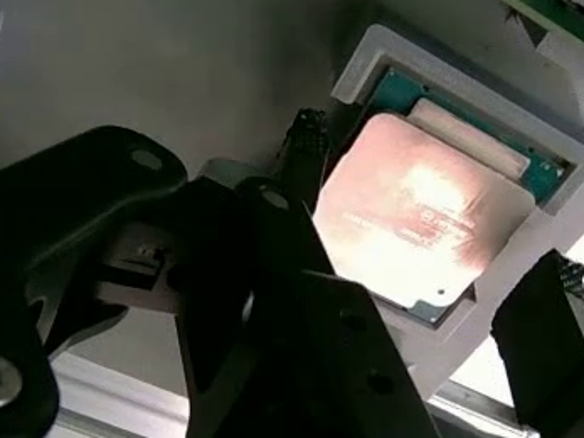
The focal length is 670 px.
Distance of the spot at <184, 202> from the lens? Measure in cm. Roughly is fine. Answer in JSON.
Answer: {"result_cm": 11}
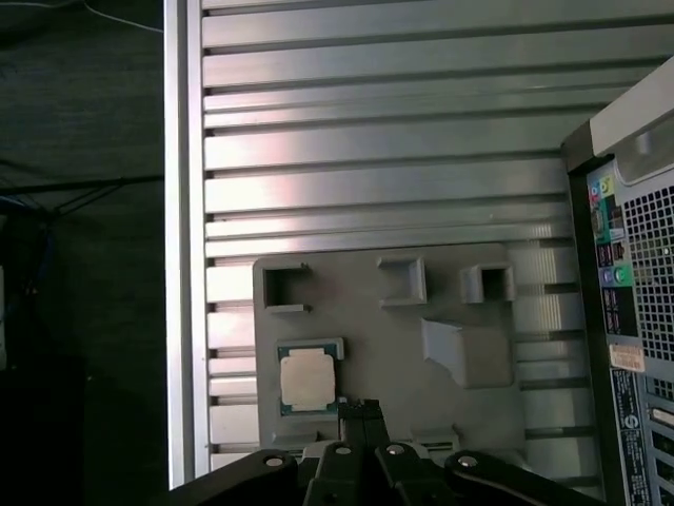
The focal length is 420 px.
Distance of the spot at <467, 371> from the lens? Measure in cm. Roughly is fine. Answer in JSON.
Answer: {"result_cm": 21}
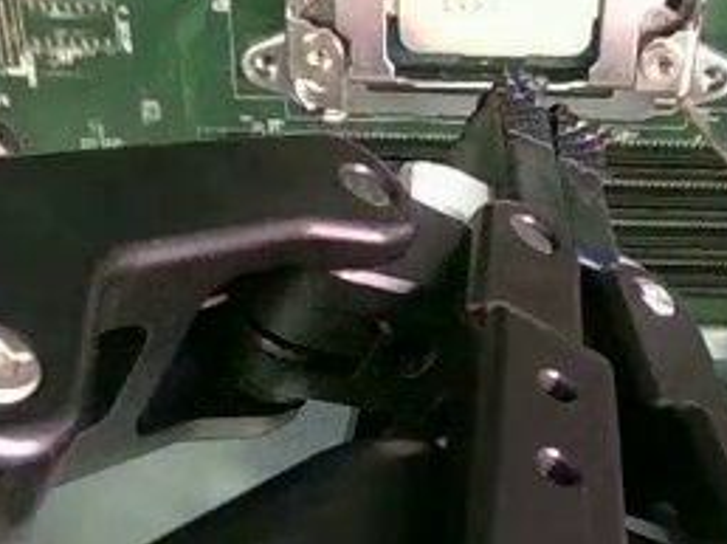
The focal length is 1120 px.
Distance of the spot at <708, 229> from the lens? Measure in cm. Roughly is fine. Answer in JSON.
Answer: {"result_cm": 25}
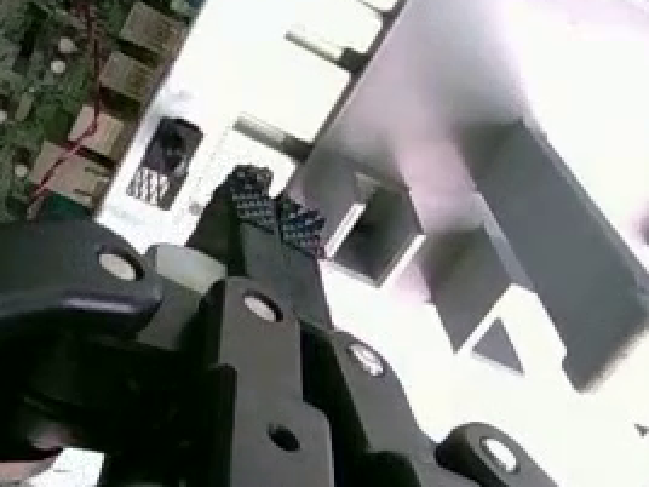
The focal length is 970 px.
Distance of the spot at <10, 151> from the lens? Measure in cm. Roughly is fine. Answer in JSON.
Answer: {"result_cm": 34}
